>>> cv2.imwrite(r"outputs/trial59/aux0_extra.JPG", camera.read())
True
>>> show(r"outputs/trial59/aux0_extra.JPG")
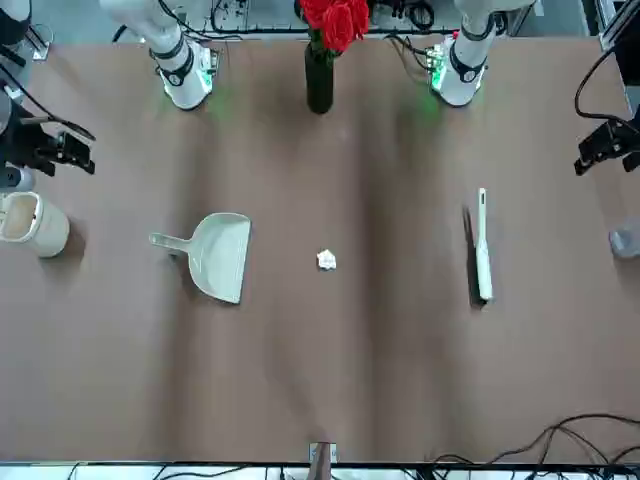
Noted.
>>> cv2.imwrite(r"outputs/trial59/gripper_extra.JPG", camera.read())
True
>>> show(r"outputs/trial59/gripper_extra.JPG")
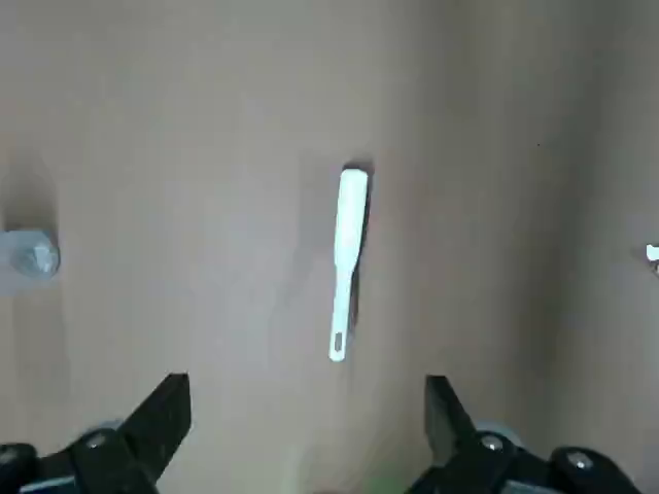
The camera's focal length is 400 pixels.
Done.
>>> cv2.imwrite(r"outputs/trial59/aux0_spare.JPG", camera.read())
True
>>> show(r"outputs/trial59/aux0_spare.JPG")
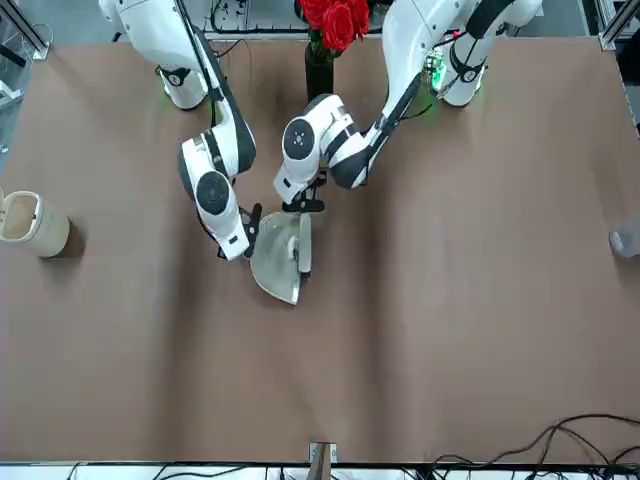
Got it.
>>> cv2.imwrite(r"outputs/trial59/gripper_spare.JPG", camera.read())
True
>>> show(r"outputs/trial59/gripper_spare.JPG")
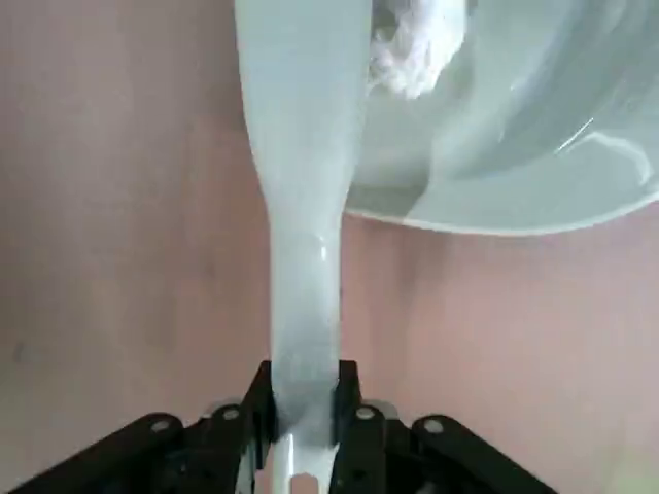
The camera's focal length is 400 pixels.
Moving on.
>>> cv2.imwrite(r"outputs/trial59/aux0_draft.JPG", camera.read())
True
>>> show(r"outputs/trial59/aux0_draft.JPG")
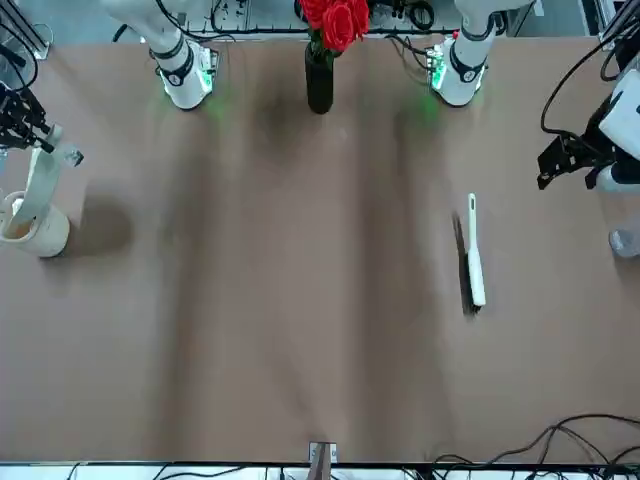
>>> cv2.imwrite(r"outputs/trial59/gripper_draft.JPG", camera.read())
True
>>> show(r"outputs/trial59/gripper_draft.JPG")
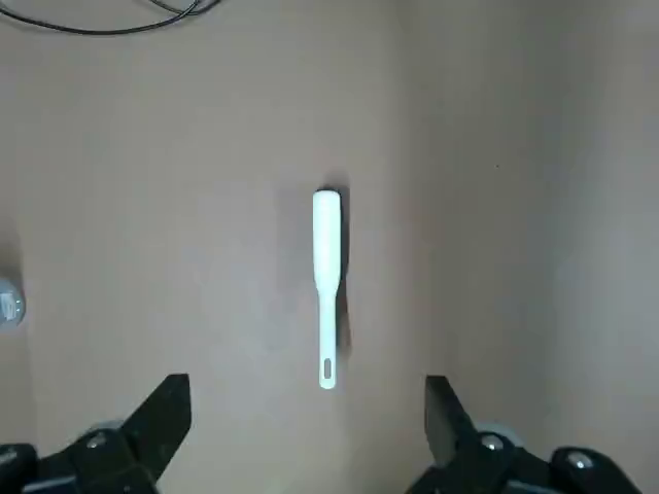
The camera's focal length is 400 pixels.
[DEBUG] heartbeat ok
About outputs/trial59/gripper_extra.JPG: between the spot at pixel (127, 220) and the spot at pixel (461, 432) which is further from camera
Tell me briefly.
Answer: Farther: the spot at pixel (127, 220)
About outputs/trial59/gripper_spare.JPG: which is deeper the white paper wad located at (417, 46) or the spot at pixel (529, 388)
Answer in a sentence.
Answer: The farther one is the spot at pixel (529, 388).
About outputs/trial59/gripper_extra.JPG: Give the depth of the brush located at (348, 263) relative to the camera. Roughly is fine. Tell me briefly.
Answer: Around 61 centimetres.
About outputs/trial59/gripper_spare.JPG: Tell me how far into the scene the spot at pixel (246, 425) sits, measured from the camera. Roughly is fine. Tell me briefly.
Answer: Estimated at 10 centimetres.
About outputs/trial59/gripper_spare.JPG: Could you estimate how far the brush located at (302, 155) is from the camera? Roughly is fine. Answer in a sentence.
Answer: The depth is 12 centimetres.
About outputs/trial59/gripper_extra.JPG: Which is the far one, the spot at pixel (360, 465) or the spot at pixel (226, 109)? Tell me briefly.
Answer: Looks like the spot at pixel (360, 465).
